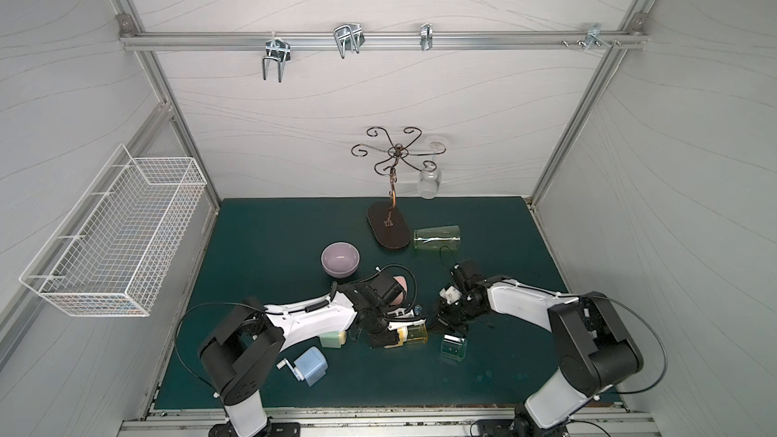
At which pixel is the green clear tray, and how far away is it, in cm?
(453, 346), 89.6 cm
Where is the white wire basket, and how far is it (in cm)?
(114, 253), 69.7 cm
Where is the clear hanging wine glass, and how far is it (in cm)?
(430, 180), 101.3 cm
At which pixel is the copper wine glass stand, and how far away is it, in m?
(387, 219), 1.135 m
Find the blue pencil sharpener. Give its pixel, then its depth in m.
(310, 367), 0.781 m
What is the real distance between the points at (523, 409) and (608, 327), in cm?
28.3
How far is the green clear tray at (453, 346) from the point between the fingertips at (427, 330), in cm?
7.9
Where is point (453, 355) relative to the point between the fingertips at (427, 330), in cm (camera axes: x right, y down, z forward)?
6.1, 5.7, -3.3
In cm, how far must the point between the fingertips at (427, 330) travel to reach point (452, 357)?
9.2
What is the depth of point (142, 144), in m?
0.809
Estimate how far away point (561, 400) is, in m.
0.567
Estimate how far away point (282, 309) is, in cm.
51.8
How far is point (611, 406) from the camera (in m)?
0.804
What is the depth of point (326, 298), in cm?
58.1
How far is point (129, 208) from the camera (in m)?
0.765
